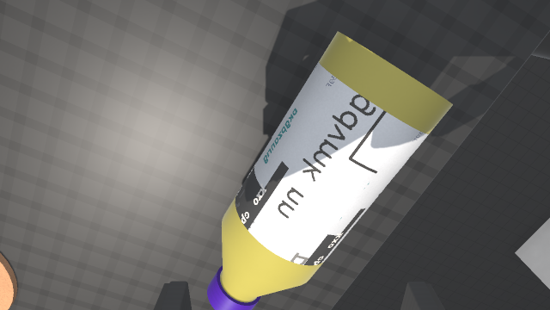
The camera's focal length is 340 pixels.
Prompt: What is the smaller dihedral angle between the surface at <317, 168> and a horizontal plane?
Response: 26°.

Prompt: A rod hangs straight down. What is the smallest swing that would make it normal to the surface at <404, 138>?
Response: 20°.

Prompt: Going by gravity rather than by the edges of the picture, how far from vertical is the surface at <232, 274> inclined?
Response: 43°.

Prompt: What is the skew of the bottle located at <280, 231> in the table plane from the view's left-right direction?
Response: 60°.

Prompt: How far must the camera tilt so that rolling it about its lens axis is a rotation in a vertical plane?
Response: 65°.

